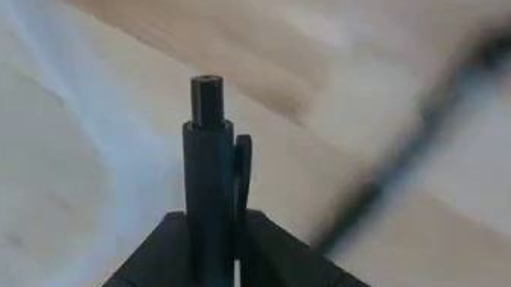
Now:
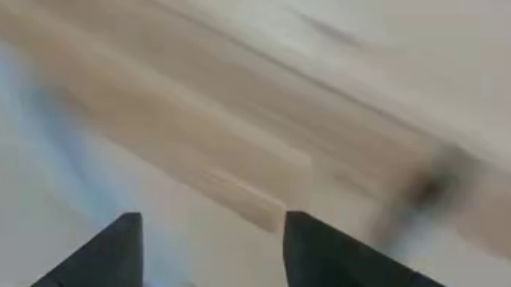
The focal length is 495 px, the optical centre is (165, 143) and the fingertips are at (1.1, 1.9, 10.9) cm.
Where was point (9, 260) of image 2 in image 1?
[5, 170]
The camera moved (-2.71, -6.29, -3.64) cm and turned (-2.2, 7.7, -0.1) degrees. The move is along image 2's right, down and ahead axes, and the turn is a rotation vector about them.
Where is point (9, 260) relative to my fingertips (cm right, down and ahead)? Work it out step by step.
Match in image 1: (5, 170)
Lens distortion: small
Corrected for the turn = (5, 170) rotated by (2.2, -7.7, 0.1) degrees = (-72, 152)
Disparity in y = 152 - 260 = -108 px
Pixels from centre = 152 - 143 = 9 px
Depth = (focal length * move down - pixels from centre * move ahead) / disparity = (495 * (-6.29) - 9 * (-3.64)) / (-108) = (-3113.55 - (-32.76)) / (-108) = -3080.79 / (-108) = 28.5 cm
Right of the camera = (x - centre x) * depth / focal length = (9 - 165) * 28.5 / 495 = -9.0 cm
Down from the camera = (y - centre y) * depth / focal length = (260 - 143) * 28.5 / 495 = 6.7 cm
Offset = (right, down, depth) - fingertips = (-9.0, 6.7, 28.5) - (1.1, 1.9, 10.9) = (-10.1, 4.8, 17.6) cm
Between the fingers? no
